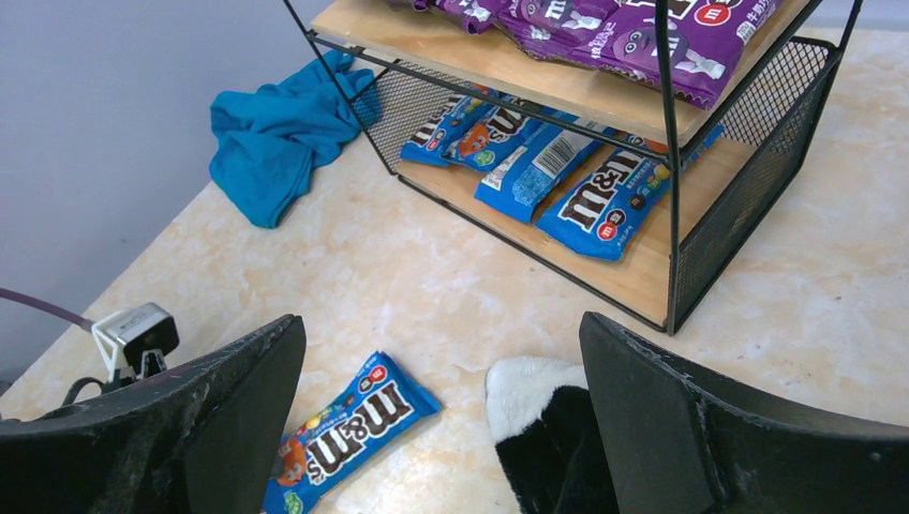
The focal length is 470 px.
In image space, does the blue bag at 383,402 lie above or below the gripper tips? below
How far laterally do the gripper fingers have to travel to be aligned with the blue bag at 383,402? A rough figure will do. 4 cm to the left
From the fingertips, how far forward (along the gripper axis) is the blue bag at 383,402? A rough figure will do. 5 cm
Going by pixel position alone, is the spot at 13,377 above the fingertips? no
